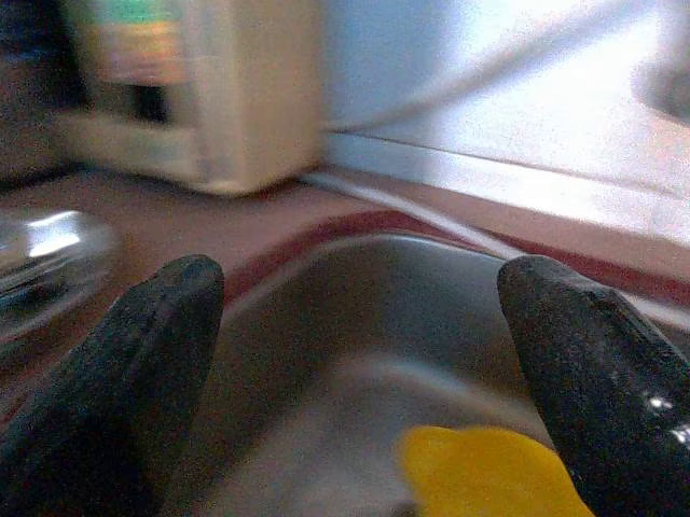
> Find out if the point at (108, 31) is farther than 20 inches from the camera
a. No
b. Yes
a. No
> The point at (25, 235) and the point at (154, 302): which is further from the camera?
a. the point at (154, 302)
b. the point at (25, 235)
b. the point at (25, 235)
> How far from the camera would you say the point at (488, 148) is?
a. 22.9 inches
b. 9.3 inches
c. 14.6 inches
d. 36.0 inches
c. 14.6 inches
